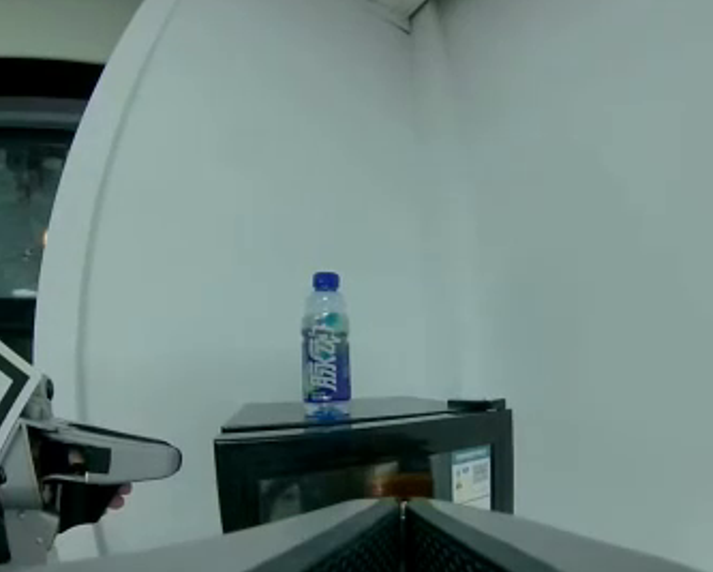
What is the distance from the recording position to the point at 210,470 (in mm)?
605

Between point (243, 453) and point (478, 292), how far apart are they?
0.780 m

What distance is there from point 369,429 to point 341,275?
583 millimetres

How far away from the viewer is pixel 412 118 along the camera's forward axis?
47.04 inches

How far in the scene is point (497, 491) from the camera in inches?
14.22

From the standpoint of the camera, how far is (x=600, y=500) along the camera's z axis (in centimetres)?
48.9

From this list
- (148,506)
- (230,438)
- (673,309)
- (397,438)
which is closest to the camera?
(230,438)

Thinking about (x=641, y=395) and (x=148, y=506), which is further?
(x=148, y=506)

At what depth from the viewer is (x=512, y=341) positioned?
2.541 feet

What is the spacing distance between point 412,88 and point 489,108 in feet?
1.355

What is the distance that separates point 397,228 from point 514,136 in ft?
1.482

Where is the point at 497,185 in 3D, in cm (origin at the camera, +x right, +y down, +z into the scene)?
(40.4, -30.8, 89.1)

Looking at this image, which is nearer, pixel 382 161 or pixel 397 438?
pixel 397 438

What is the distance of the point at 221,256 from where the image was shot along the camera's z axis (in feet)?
2.454

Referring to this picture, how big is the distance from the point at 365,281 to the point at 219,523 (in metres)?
0.704

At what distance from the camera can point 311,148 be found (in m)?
0.938

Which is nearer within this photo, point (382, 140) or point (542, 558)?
point (542, 558)

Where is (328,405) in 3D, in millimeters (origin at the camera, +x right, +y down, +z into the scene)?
(-41, 163, 427)

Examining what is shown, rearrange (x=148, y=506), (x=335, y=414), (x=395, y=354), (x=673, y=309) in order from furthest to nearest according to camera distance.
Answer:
(x=395, y=354)
(x=148, y=506)
(x=673, y=309)
(x=335, y=414)

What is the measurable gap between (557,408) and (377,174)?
0.862 m

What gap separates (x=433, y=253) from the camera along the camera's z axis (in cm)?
100.7

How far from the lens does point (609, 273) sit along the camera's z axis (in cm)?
58.9

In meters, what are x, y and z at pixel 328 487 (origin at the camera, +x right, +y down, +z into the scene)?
(-0.036, 0.210, 0.302)
